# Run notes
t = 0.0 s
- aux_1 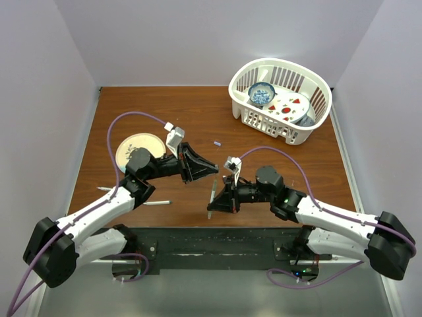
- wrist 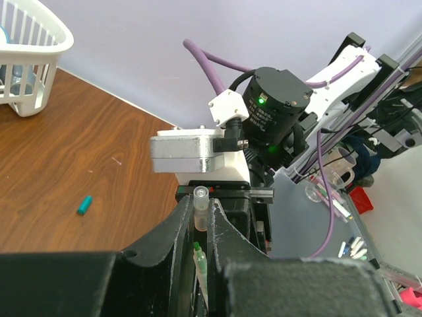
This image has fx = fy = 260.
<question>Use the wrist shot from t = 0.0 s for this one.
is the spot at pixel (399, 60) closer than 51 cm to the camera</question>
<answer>no</answer>
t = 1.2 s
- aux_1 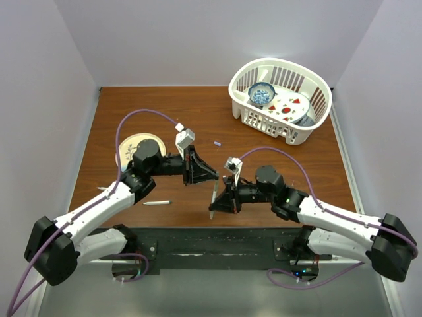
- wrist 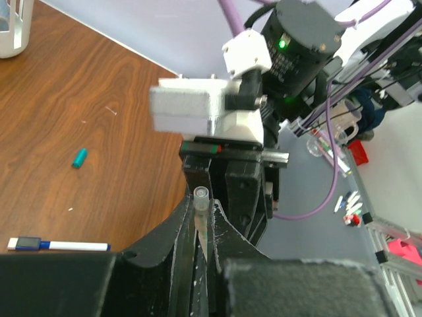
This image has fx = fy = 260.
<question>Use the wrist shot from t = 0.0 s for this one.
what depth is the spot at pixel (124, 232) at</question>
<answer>Around 42.2 cm.</answer>
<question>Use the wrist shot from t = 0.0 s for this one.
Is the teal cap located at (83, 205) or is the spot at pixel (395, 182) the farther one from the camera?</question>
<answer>The spot at pixel (395, 182), it's more distant.</answer>
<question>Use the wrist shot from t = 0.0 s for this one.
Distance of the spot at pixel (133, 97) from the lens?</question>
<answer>About 73.3 cm.</answer>
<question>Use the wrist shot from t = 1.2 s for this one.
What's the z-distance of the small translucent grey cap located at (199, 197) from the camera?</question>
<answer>Close to 13.1 cm.</answer>
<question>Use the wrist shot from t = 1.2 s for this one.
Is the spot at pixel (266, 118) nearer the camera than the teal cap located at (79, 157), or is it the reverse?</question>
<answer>The spot at pixel (266, 118).</answer>
